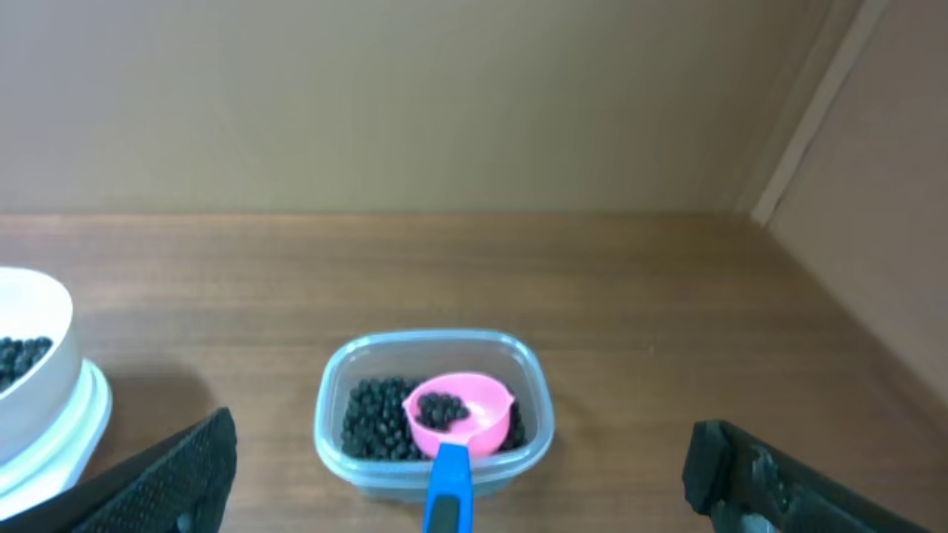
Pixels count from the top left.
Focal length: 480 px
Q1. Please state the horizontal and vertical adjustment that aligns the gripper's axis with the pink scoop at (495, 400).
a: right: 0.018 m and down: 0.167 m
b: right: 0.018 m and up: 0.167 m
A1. a

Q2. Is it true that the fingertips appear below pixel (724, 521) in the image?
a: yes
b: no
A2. b

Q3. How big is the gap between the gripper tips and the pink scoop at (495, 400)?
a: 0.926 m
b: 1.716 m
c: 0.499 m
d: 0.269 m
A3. d

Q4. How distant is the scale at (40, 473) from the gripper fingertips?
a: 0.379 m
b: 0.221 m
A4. a

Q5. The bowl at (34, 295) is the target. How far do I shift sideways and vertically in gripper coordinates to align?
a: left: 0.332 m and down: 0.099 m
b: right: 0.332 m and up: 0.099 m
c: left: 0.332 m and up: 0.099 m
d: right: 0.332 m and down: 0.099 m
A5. a

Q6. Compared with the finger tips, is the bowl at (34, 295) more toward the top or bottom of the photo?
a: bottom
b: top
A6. b

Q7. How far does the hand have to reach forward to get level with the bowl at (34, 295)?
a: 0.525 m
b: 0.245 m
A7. b

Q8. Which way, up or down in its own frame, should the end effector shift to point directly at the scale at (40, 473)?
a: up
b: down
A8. b

